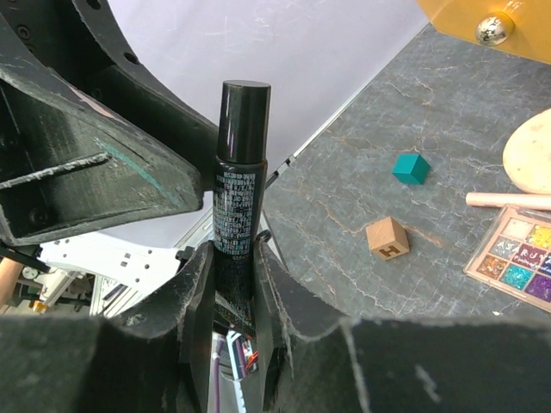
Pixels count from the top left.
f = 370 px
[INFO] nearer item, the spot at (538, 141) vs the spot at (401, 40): spot at (538, 141)
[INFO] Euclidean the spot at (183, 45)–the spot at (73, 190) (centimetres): 49
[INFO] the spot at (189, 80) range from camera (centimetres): 59
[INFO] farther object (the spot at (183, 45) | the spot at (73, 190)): spot at (183, 45)
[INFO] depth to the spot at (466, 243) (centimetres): 36
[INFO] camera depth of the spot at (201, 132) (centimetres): 14
